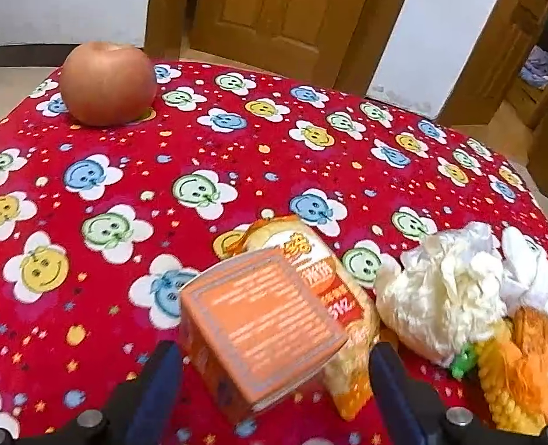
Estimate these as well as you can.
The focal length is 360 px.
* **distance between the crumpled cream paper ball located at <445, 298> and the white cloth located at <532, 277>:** 11.4 cm
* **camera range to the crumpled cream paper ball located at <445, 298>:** 12.7 cm
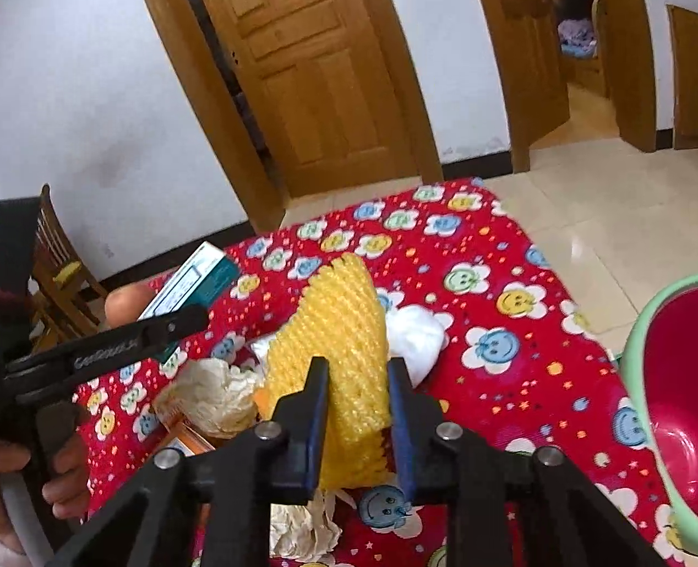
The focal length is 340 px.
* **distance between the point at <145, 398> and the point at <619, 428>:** 38.1 cm
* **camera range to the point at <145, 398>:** 27.6 cm
